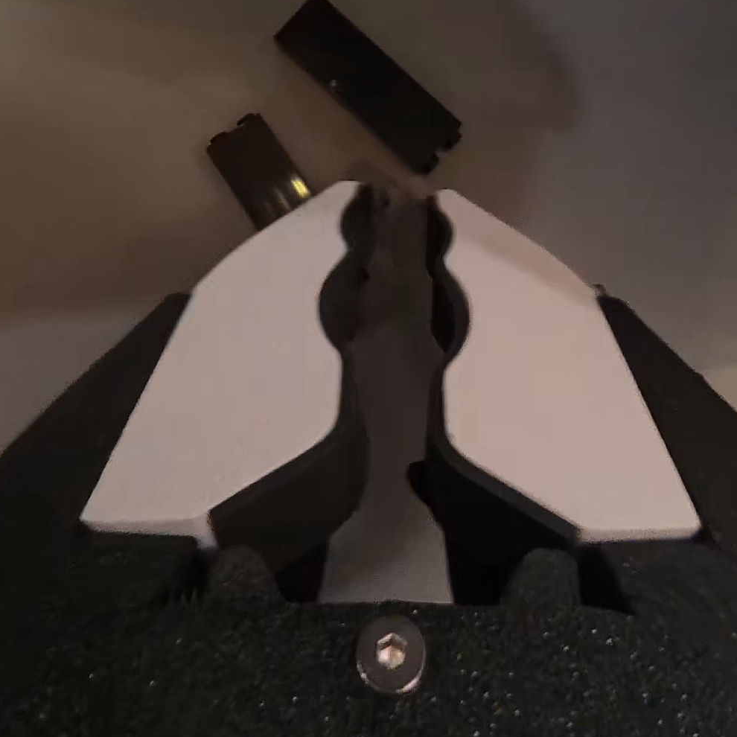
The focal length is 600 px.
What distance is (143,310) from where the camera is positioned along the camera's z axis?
155 mm

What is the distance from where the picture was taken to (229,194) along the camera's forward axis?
0.486 ft

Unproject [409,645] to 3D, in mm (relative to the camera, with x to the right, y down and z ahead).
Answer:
(4, 22, 57)

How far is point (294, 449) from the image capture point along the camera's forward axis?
2.94 inches

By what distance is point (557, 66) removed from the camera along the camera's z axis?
136 millimetres

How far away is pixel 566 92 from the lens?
0.450 feet

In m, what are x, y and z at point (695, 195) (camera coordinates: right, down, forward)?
(0.082, -0.044, 0.140)

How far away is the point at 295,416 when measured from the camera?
0.257ft

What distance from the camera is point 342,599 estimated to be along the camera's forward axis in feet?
0.546

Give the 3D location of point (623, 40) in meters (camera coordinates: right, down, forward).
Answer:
(0.064, -0.083, 0.134)

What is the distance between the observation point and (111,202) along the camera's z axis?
0.150m

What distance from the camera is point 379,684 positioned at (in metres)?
0.058
